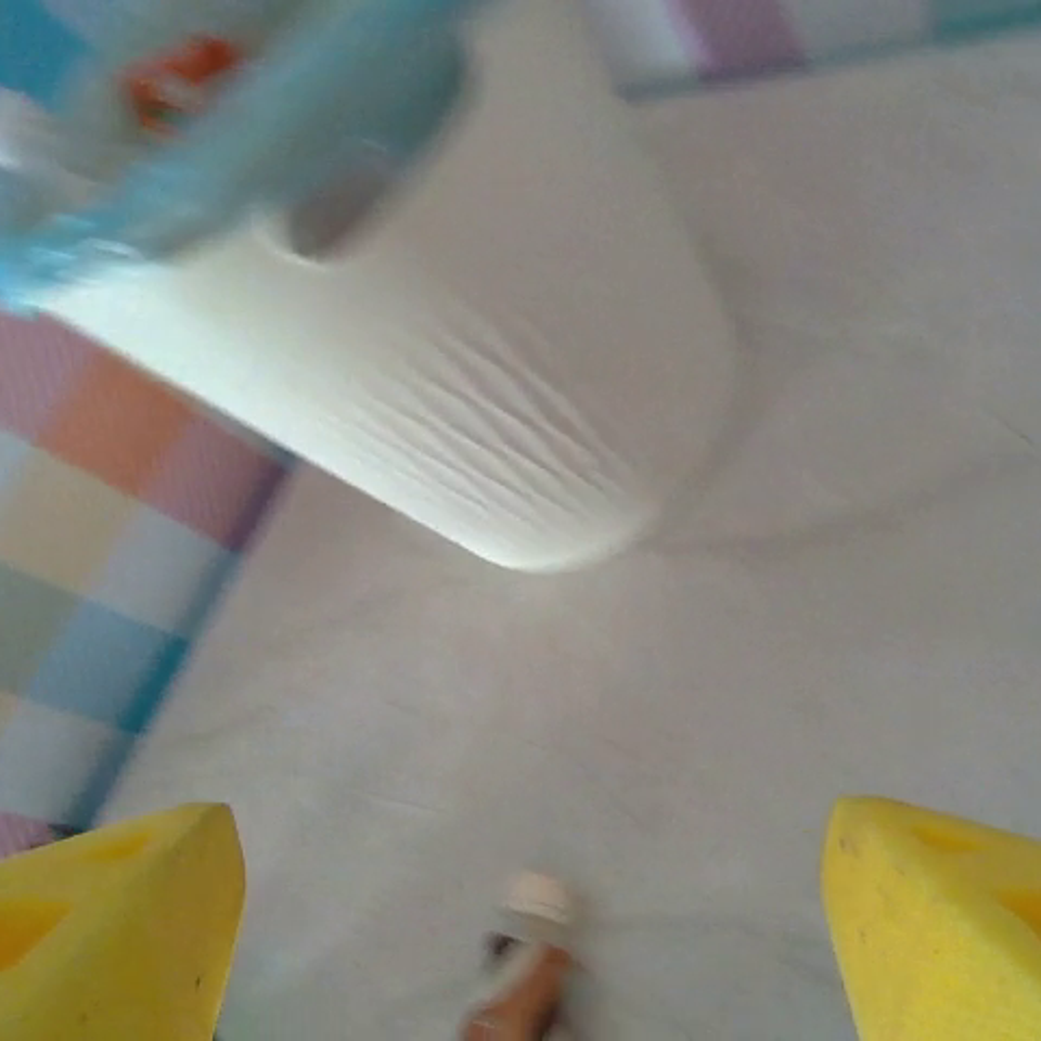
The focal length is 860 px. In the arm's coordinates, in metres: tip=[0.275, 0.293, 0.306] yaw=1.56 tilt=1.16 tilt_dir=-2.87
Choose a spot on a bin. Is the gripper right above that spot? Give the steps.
Bin: pixel (547, 369)
Going straight down, the gripper lands at: (986, 1029)
Offset right in the picture ≈ -0.079 m
Offset up in the picture ≈ 0.238 m
Picture right, in the arm's axes = (cos(yaw), sin(yaw)) = (cos(1.56), sin(1.56)) = (0.011, 1.000)
Picture up, in the arm's axes = (-sin(yaw), cos(yaw)) = (-1.000, 0.011)
Move = offset right · picture right + offset up · picture up = -0.079 · (0.011, 1.000) + 0.238 · (-1.000, 0.011) = (-0.239, -0.076) m
New position = tip + move = (0.275, 0.293) + (-0.239, -0.076) = (0.036, 0.217) m
Length of the move = √((-0.239)² + (-0.076)²) = 0.251 m
Lined up (within 0.02 m)? 0.251 ≥ 0.02, so no
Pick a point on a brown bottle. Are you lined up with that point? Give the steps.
Brown bottle: pixel (521, 985)
Going straight down, the gripper lands at: (986, 1029)
Offset right in the picture ≈ -0.171 m
Offset up in the picture ≈ 0.023 m
Picture right, in the arm's axes = (cos(yaw), sin(yaw)) = (cos(1.56), sin(1.56)) = (0.011, 1.000)
Picture up, in the arm's axes = (-sin(yaw), cos(yaw)) = (-1.000, 0.011)
Move = offset right · picture right + offset up · picture up = -0.171 · (0.011, 1.000) + 0.023 · (-1.000, 0.011) = (-0.025, -0.171) m
New position = tip + move = (0.275, 0.293) + (-0.025, -0.171) = (0.250, 0.122) m
Length of the move = √((-0.025)² + (-0.171)²) = 0.173 m
Lined up (within 0.02 m)? 0.173 ≥ 0.02, so no
